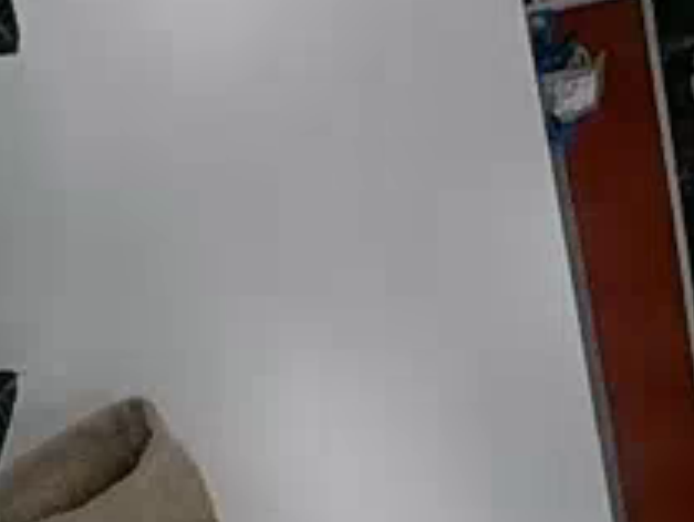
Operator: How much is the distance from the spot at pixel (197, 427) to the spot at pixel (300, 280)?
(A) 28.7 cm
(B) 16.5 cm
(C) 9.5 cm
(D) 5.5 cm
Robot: C
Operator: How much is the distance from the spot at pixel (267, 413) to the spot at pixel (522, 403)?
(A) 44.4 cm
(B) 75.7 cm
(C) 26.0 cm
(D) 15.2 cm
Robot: C
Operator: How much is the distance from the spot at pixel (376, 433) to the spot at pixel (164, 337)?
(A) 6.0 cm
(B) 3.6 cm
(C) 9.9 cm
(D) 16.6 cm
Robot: D
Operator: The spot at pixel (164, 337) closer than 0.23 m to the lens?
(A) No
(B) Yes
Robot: A
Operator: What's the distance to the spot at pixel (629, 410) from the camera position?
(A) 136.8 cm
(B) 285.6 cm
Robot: B
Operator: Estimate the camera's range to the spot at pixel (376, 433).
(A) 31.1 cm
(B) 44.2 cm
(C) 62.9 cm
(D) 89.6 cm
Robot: B
